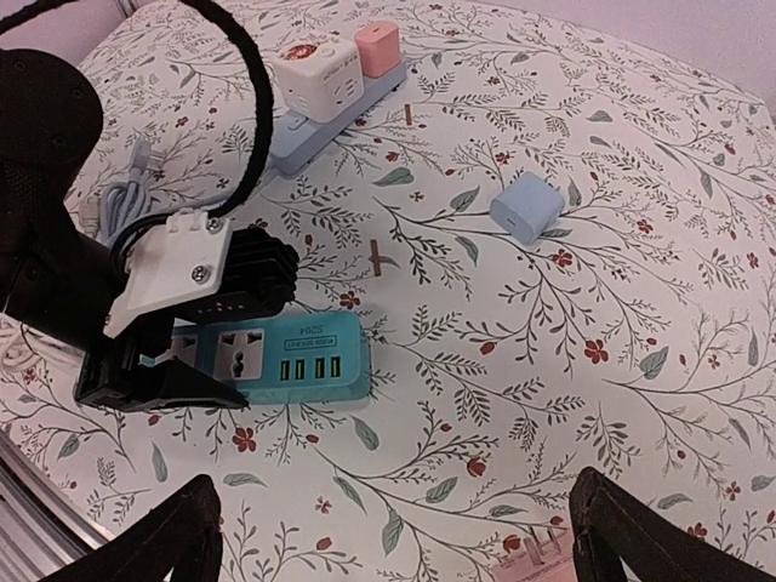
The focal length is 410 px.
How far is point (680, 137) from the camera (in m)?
0.35
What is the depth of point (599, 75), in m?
0.39
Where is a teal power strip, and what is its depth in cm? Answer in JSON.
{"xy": [308, 358], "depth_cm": 24.0}
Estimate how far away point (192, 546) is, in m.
0.08
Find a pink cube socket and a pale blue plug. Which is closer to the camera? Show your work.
Pink cube socket: at (378, 39), depth ≈ 32.3 cm
Pale blue plug: at (529, 205), depth ≈ 28.6 cm
Depths: 28.6 < 32.3
Closer: pale blue plug
